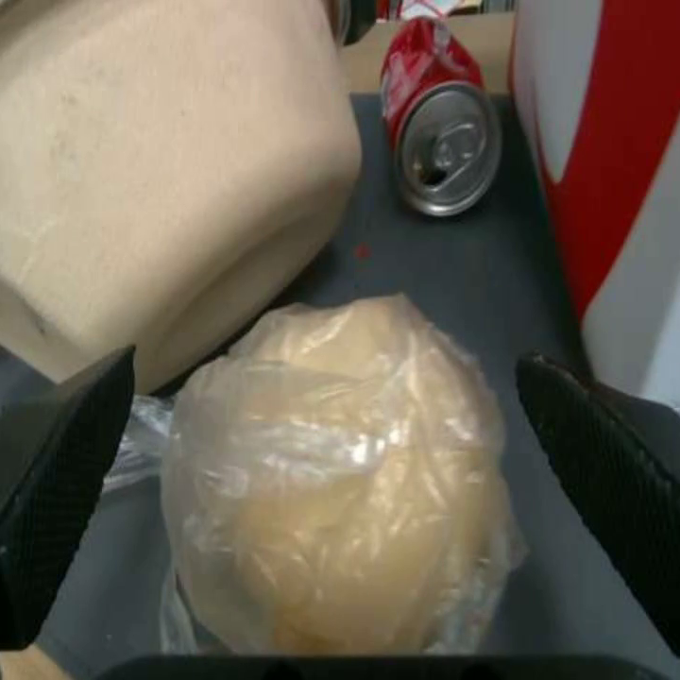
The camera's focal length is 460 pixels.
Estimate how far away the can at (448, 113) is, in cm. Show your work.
True size ~ 5.4 cm
Edge pixels: (385, 127), (492, 104)
Apparent size = sqrt((492 - 385)**2 + (127 - 104)**2) = 109 px
Depth = focal length * true size / apparent size = 460 * 5.4 / 109 = 22.8 cm
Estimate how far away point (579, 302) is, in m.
0.162
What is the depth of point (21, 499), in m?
0.072
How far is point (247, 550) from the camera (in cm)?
9.4
